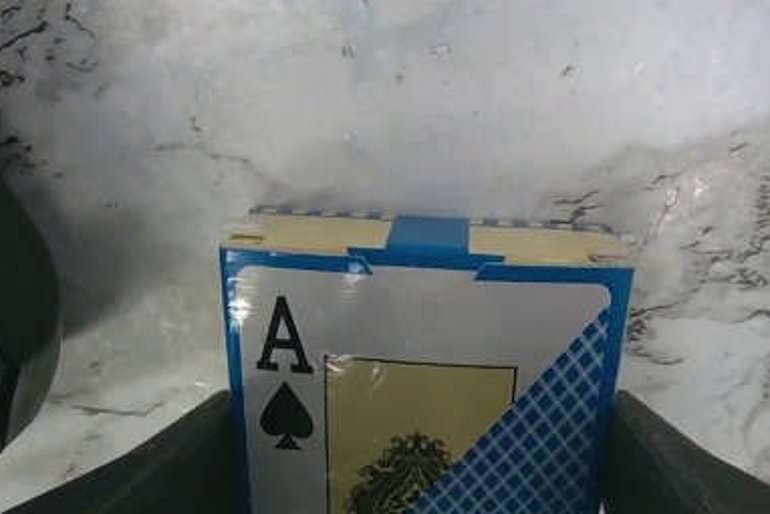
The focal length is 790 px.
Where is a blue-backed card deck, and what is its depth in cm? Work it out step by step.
Position in the image: (424, 363)
Edges: (243, 438), (599, 457)
Span in the image = sqrt((599 - 243)^2 + (457 - 438)^2) = 357 px
Physical span: about 5.9 cm
Distance from the camera = focal length * physical span / span in the image = 790 * 5.9 / 357 = 13.1 cm
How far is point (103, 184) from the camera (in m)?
0.14
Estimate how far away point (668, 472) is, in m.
0.10
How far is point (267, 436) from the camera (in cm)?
13.0
